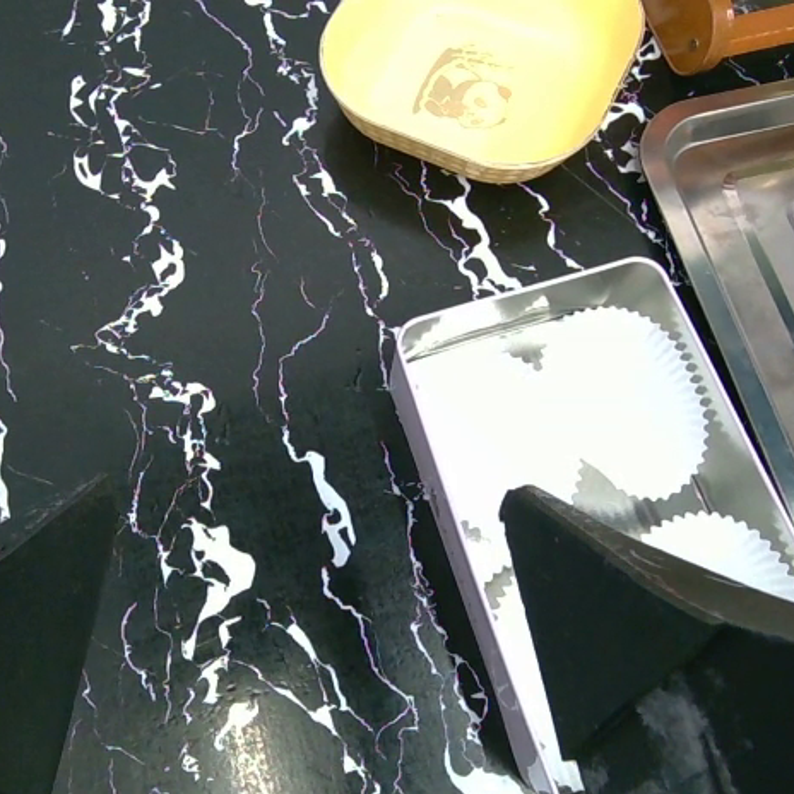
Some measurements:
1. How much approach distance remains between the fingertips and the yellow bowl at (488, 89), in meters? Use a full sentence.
The yellow bowl at (488, 89) lies ahead of the gripper tips, along the gripper axis, by 0.282 m.
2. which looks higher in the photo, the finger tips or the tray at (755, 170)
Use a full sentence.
In the photo, the tray at (755, 170) appears higher than the finger tips.
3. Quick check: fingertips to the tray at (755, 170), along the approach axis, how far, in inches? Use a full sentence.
The gripper's remaining advance to be level with the tray at (755, 170) is 9.2 in.
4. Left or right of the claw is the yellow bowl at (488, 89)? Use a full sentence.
The yellow bowl at (488, 89) lies to the gripper's right.
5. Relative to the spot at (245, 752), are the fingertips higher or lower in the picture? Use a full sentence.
In the picture, the fingertips appear higher than the spot at (245, 752).
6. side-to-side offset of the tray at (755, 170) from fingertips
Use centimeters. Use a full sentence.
The lateral move that lines the hand up with the tray at (755, 170) is 22.1 cm to the right.
